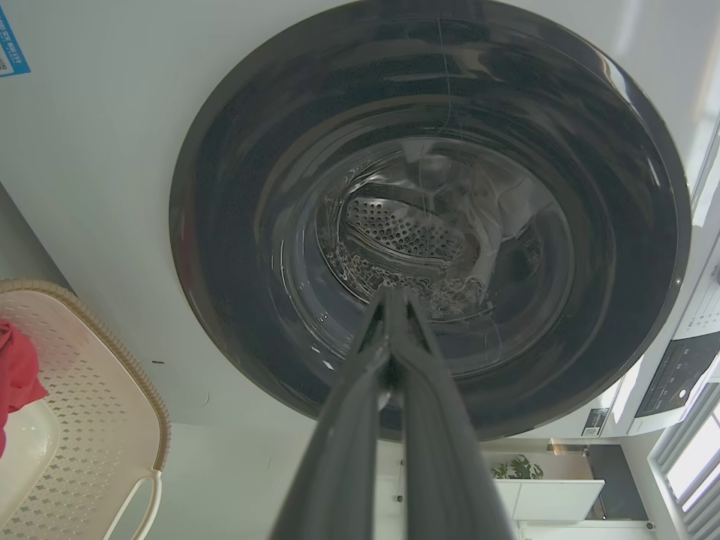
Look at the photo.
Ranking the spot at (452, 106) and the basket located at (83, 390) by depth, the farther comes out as the basket located at (83, 390).
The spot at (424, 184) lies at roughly 354 millimeters from the camera.
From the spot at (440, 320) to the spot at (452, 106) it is 248 millimeters.
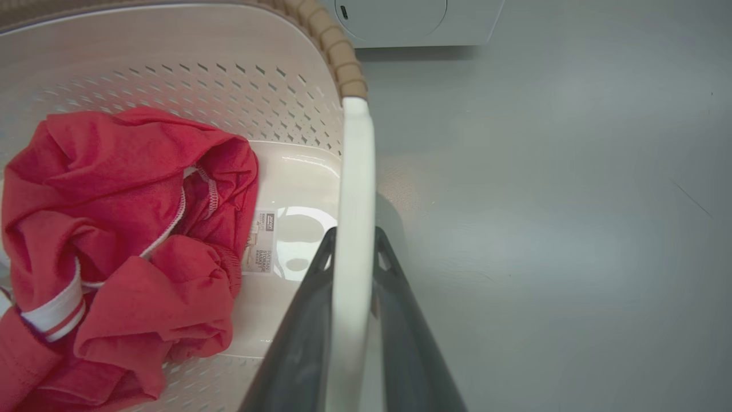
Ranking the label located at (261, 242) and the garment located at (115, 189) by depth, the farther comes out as the label.
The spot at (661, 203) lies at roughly 208 millimeters from the camera.
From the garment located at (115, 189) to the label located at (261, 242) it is 96 millimeters.
